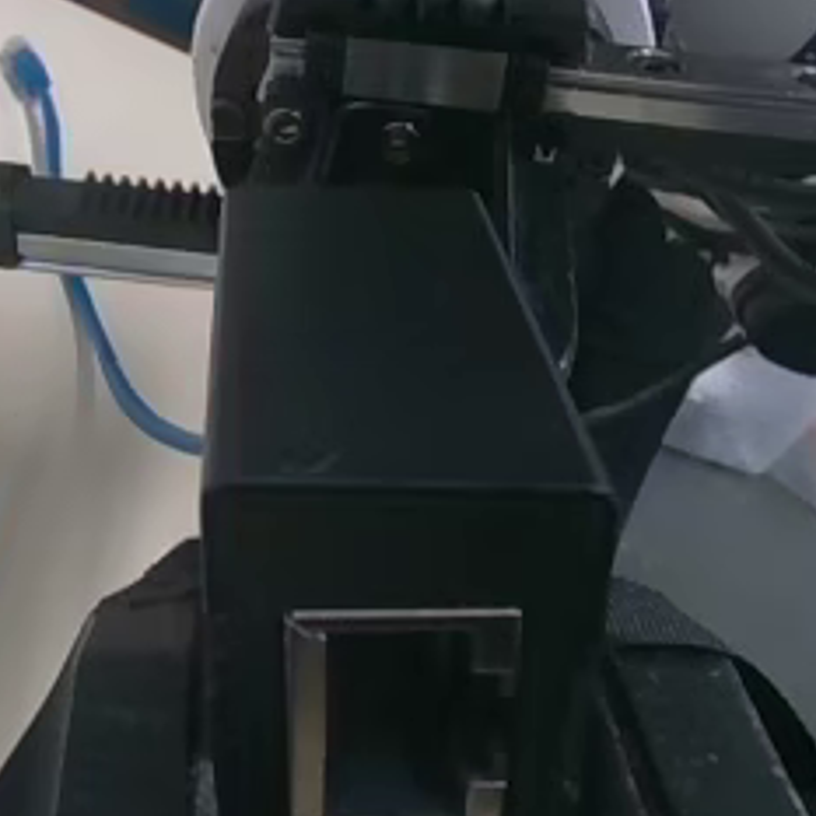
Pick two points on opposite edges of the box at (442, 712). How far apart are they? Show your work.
True size ≈ 1.9 cm
Endpoints: (211, 712), (572, 712)
Size in the image = 572 - 211 = 361 px
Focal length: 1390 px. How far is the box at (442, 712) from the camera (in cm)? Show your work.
Depth = focal length * true size / size in the image = 1390 * 1.9 / 361 = 7.3 cm
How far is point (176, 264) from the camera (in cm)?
18.7
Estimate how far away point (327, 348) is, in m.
0.084
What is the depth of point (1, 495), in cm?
30.4
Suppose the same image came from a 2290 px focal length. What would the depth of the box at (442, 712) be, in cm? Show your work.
Depth = focal length * true size / size in the image = 2290 * 1.9 / 361 = 12.1 cm
